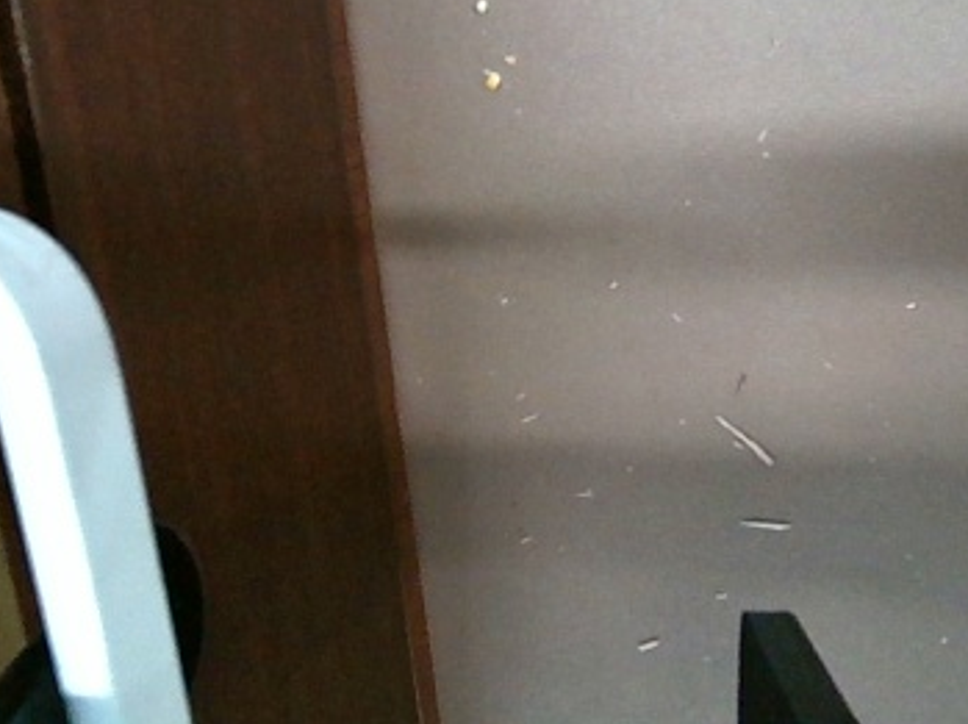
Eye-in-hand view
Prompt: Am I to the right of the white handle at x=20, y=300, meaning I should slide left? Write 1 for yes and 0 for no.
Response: 1

